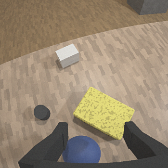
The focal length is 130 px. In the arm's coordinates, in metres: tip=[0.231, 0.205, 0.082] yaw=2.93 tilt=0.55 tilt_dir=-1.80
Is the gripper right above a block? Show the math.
Block: at (68, 55)
Going straight down, the gripper lands at: (92, 132)
Gap right in the picture ~ -0.056 m
Gap up in the picture ~ 0.163 m
Picture right, in the arm's axes = (cos(yaw), sin(yaw)) = (cos(2.93), sin(2.93)) = (-0.978, 0.210)
Picture up, in the arm's axes = (-sin(yaw), cos(yaw)) = (-0.210, -0.978)
Move = gap right * picture right + gap up * picture up = -0.056 * (-0.978, 0.210) + 0.163 * (-0.210, -0.978) = (0.021, -0.171) m
New position = tip + move = (0.231, 0.205) + (0.021, -0.171) = (0.252, 0.034) m
Length of the move = sqrt(0.021**2 + (-0.171)**2) = 0.172 m
Lined up (within 0.02 m)? 0.172 >= 0.02, so no
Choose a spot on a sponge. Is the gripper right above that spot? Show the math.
Sponge: at (103, 113)
Going straight down, the gripper lands at: (92, 132)
Gap right in the picture ~ 0.019 m
Gap up in the picture ~ 0.036 m
Picture right, in the arm's axes = (cos(yaw), sin(yaw)) = (cos(2.93), sin(2.93)) = (-0.978, 0.210)
Picture up, in the arm's axes = (-sin(yaw), cos(yaw)) = (-0.210, -0.978)
Move = gap right * picture right + gap up * picture up = 0.019 * (-0.978, 0.210) + 0.036 * (-0.210, -0.978) = (-0.026, -0.031) m
New position = tip + move = (0.231, 0.205) + (-0.026, -0.031) = (0.205, 0.174) m
Length of the move = sqrt((-0.026)**2 + (-0.031)**2) = 0.040 m
Lined up (within 0.02 m)? 0.040 >= 0.02, so no
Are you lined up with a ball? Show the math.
Ball: at (82, 150)
Going straight down, the gripper lands at: (92, 132)
Gap right in the picture ~ -0.019 m
Gap up in the picture ~ -0.030 m
Picture right, in the arm's axes = (cos(yaw), sin(yaw)) = (cos(2.93), sin(2.93)) = (-0.978, 0.210)
Picture up, in the arm's axes = (-sin(yaw), cos(yaw)) = (-0.210, -0.978)
Move = gap right * picture right + gap up * picture up = -0.019 * (-0.978, 0.210) + (-0.030) * (-0.210, -0.978) = (0.025, 0.025) m
New position = tip + move = (0.231, 0.205) + (0.025, 0.025) = (0.256, 0.230) m
Length of the move = sqrt(0.025**2 + 0.025**2) = 0.035 m
Lined up (within 0.02 m)? 0.035 >= 0.02, so no
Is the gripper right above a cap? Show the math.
Cap: at (42, 112)
Going straight down, the gripper lands at: (92, 132)
Gap right in the picture ~ -0.101 m
Gap up in the picture ~ 0.033 m
Picture right, in the arm's axes = (cos(yaw), sin(yaw)) = (cos(2.93), sin(2.93)) = (-0.978, 0.210)
Picture up, in the arm's axes = (-sin(yaw), cos(yaw)) = (-0.210, -0.978)
Move = gap right * picture right + gap up * picture up = -0.101 * (-0.978, 0.210) + 0.033 * (-0.210, -0.978) = (0.092, -0.053) m
New position = tip + move = (0.231, 0.205) + (0.092, -0.053) = (0.323, 0.152) m
Length of the move = sqrt(0.092**2 + (-0.053)**2) = 0.106 m
Lined up (within 0.02 m)? 0.106 >= 0.02, so no
